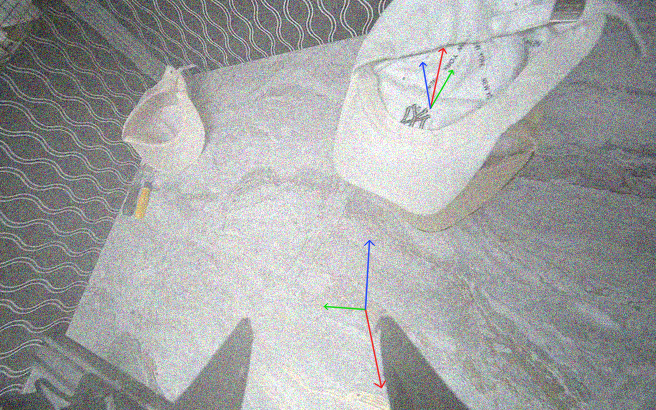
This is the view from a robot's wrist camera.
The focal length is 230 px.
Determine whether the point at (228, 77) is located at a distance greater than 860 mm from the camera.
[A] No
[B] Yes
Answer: [A]
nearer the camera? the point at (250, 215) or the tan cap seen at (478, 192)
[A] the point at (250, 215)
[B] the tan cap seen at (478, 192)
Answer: [B]
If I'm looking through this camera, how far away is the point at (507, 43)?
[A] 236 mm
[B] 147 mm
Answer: [A]
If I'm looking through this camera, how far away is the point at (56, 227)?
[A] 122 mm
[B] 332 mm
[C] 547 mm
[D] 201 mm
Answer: [C]
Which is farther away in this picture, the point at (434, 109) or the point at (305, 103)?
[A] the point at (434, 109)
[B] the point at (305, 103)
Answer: [B]
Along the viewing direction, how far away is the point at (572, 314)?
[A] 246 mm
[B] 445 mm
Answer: [A]
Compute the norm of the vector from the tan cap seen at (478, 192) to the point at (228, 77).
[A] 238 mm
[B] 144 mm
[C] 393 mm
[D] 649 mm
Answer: [D]
